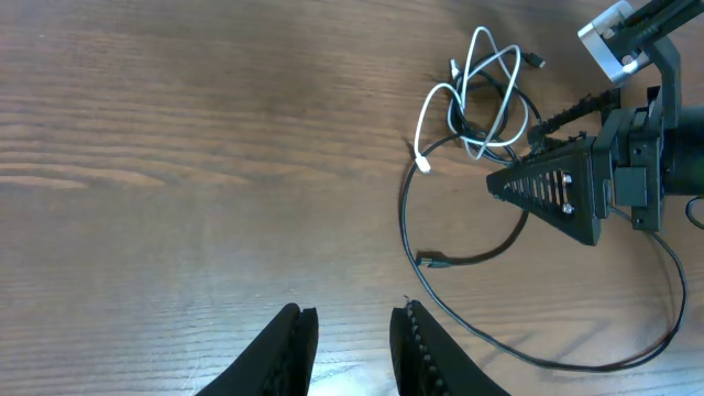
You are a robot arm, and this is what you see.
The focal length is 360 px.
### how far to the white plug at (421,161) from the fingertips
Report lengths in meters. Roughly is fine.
approximately 0.30 m

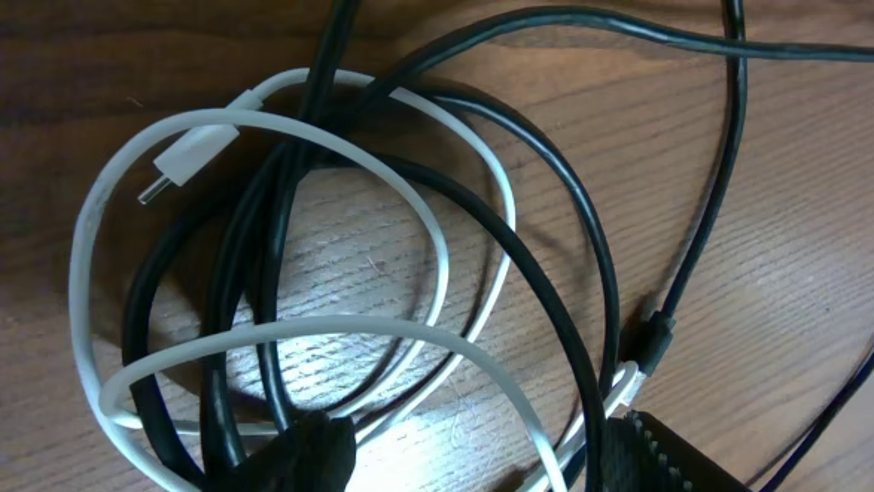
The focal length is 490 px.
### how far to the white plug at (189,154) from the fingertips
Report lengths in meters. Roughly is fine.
approximately 0.08 m

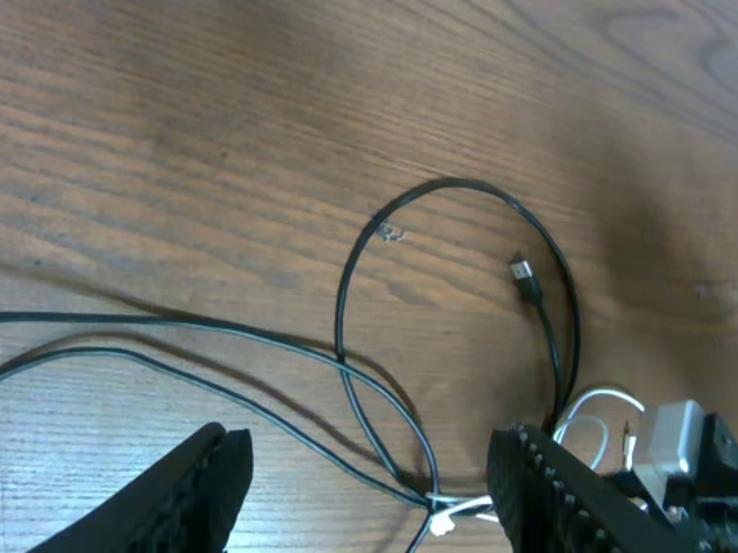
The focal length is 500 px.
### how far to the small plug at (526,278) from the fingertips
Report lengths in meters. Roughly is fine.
approximately 0.29 m

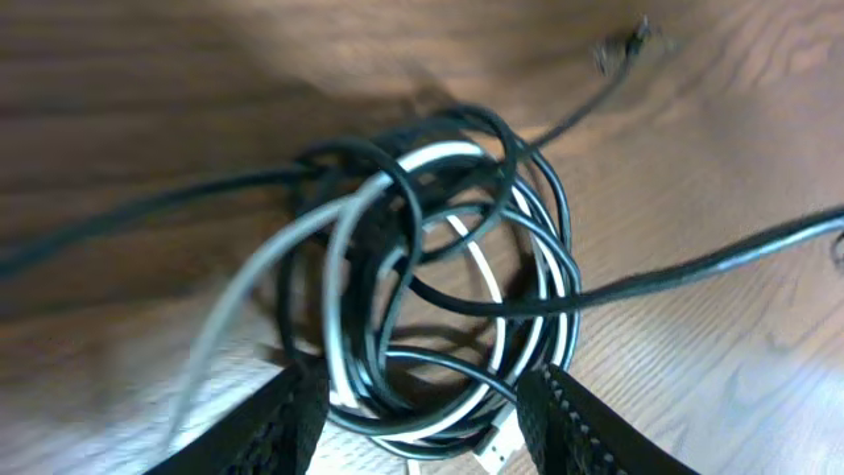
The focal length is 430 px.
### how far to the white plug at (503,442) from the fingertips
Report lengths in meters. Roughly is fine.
approximately 0.09 m

